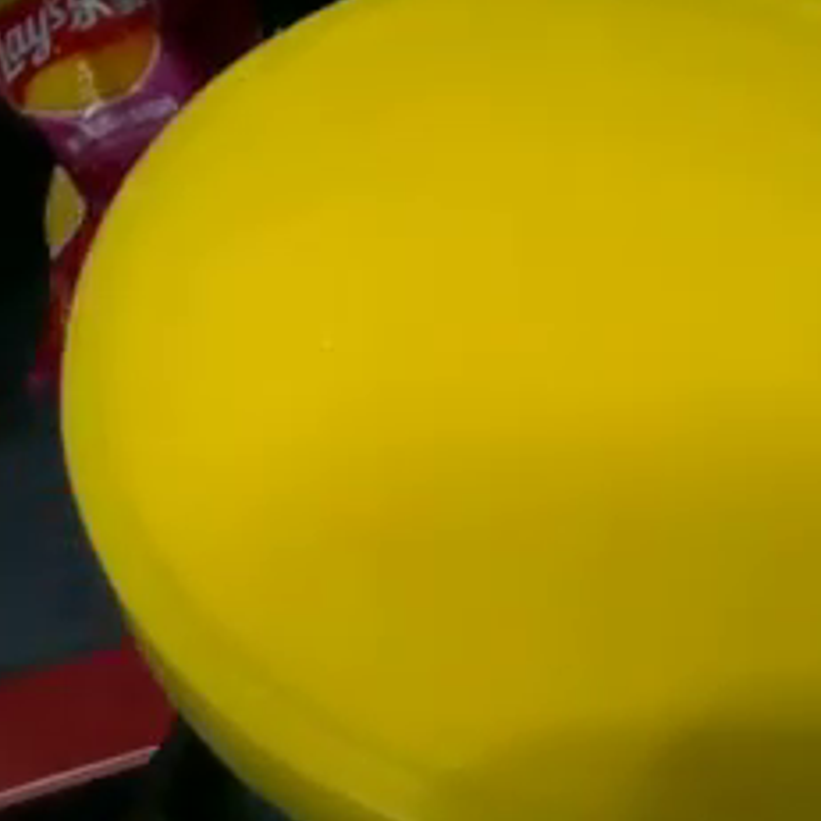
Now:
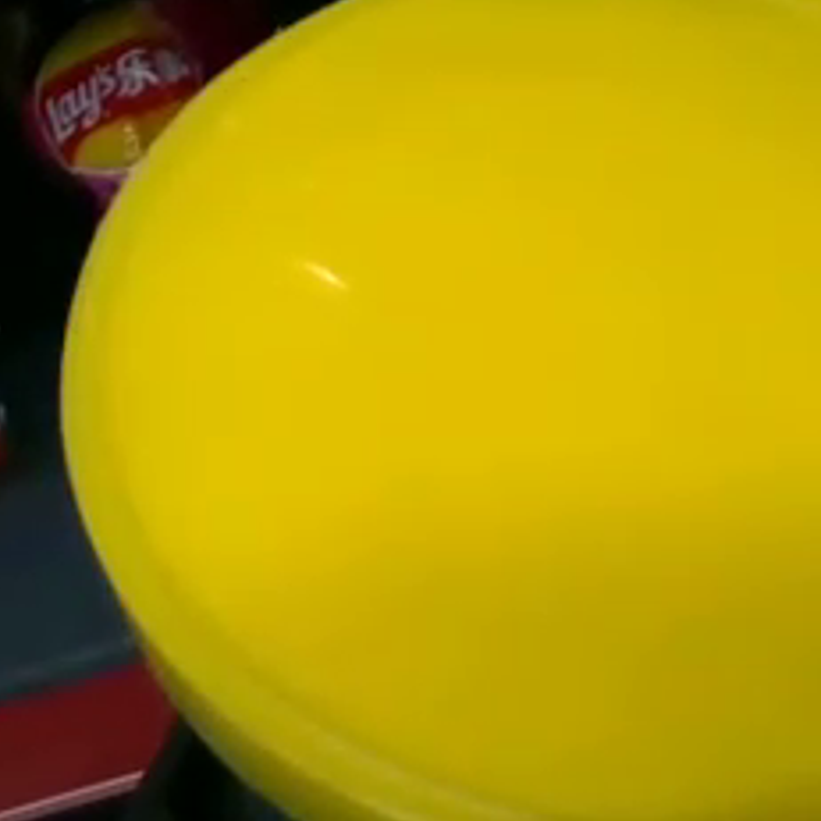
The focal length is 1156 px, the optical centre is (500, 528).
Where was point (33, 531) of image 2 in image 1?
out of view
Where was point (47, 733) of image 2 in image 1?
[19, 720]
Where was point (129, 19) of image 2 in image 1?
out of view
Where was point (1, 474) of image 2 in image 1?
out of view
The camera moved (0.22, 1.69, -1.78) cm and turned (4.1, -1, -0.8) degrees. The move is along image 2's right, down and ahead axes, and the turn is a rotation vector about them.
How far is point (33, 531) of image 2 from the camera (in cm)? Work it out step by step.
In image 1: out of view, so can't triangulate
Depth ≈ 46.4 cm
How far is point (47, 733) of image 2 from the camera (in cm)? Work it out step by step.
In image 1: (19, 720)
Lens distortion: small
With the camera's turn undone = (19, 720) rotated by (-4.1, 1, 0.8) degrees = (33, 798)
Shift in y = 798 - 733 = 65 px
Pixels from centre = 798 - 528 = 270 px
Depth = (focal length · move down - pixels from centre · move ahead) / shift = (1156 · 1.69 - 270 · (-1.78)) / 65 = (1953.64 - (-480.6)) / 65 = 2434.24 / 65 = 37.4 cm
